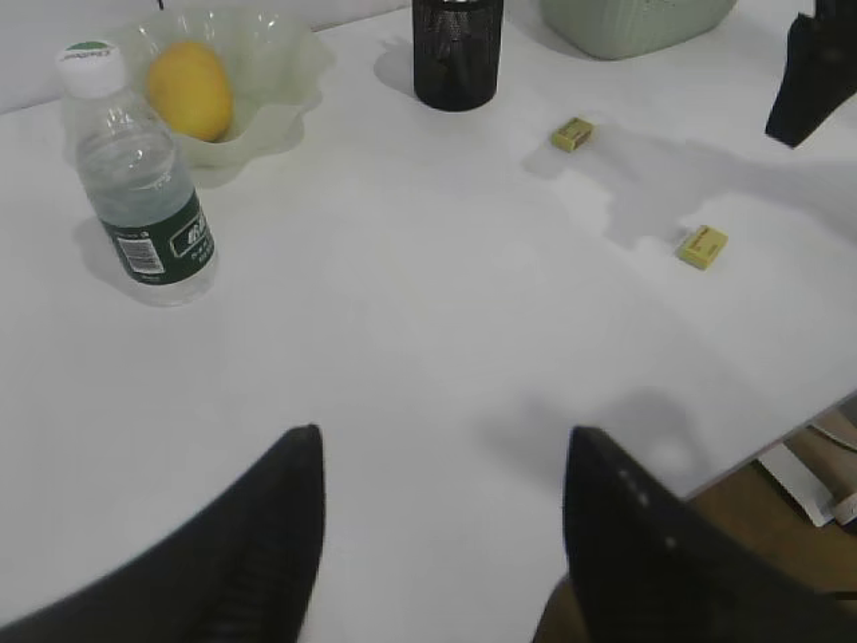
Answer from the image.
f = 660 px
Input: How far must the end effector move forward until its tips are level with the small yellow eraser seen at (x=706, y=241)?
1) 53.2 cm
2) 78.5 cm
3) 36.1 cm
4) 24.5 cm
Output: 3)
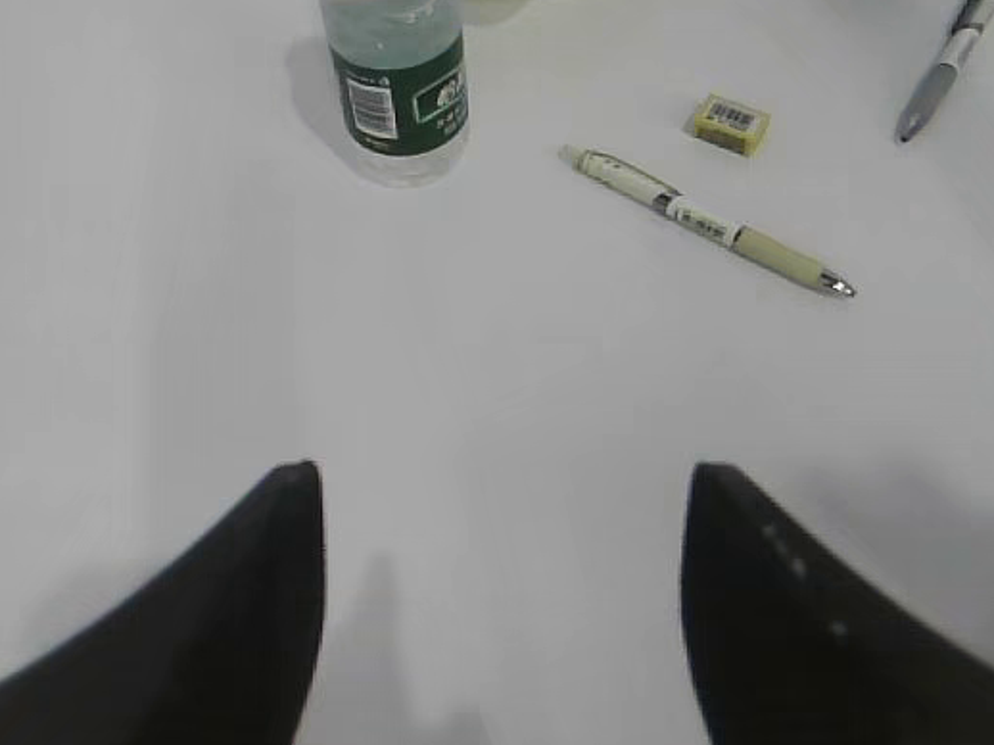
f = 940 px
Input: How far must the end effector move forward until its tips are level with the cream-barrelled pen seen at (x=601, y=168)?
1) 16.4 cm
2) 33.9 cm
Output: 2)
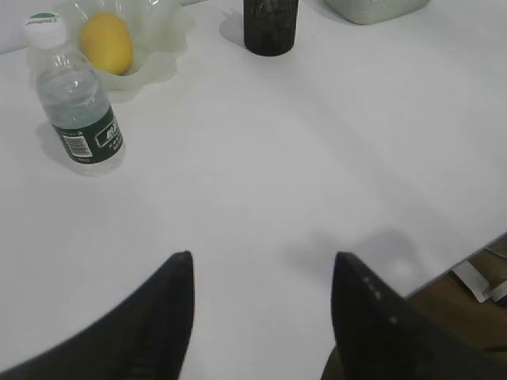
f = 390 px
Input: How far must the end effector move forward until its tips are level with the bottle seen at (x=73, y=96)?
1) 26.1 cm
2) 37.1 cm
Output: 1)
